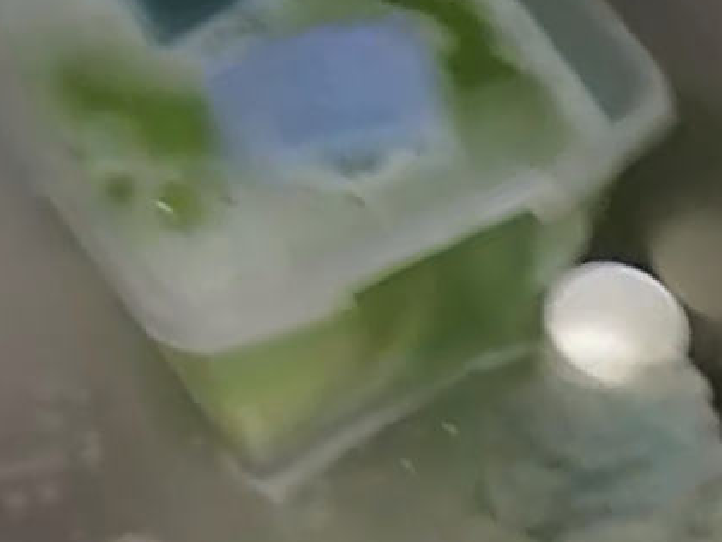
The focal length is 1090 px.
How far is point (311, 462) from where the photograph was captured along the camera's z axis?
56.4cm

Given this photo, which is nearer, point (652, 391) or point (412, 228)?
point (412, 228)

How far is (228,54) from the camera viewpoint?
0.514 metres

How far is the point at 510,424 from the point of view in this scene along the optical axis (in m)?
0.553

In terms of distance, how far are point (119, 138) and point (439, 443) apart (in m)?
0.226

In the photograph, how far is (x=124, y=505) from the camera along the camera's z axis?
0.557 meters

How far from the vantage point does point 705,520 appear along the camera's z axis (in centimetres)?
50.8

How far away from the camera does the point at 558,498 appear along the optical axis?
527 millimetres

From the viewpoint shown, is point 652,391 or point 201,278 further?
point 652,391

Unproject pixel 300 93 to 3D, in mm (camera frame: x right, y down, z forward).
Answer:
(-28, -82, 499)

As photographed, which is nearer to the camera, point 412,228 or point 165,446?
point 412,228

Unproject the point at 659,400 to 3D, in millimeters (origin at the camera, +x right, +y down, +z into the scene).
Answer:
(142, 61, 519)

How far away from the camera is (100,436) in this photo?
575mm

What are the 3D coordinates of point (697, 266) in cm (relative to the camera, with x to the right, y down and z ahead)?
(17.0, -0.3, 55.1)

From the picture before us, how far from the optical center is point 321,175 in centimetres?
46.4

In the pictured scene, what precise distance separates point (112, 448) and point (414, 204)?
0.768 feet

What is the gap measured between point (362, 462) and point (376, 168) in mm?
174

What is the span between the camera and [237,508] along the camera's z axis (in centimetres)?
55.4

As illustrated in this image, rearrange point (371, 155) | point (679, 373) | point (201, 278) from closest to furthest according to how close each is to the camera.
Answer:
point (201, 278) < point (371, 155) < point (679, 373)

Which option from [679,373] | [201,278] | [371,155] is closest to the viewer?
[201,278]

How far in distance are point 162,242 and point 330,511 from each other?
0.625 feet

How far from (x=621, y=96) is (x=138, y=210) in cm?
20.2

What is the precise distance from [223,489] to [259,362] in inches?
4.15
